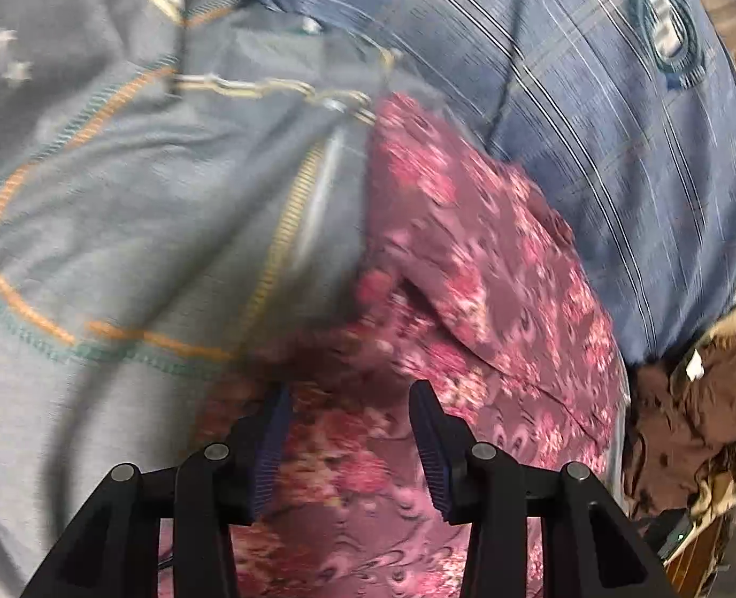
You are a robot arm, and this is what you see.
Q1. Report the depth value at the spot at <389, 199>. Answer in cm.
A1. 17.9 cm.

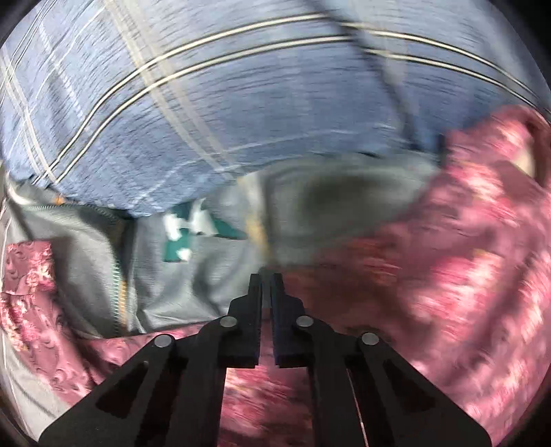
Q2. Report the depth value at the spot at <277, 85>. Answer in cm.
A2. 12.4 cm.

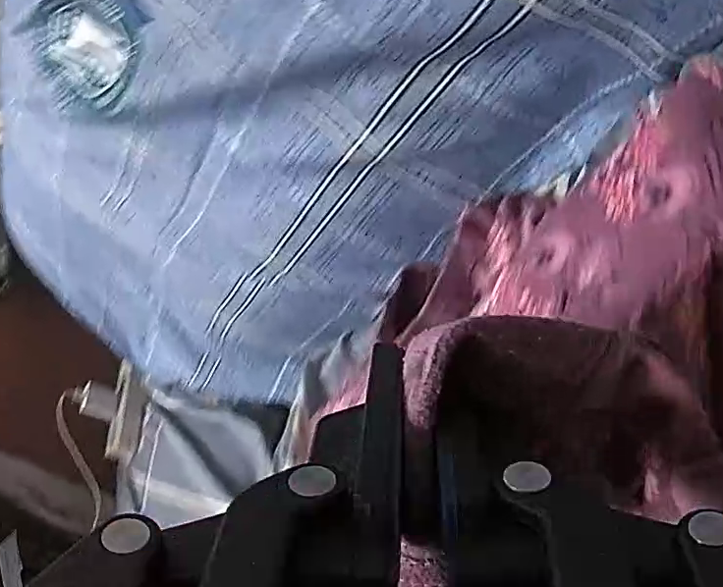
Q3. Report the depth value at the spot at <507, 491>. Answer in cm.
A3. 8.1 cm.

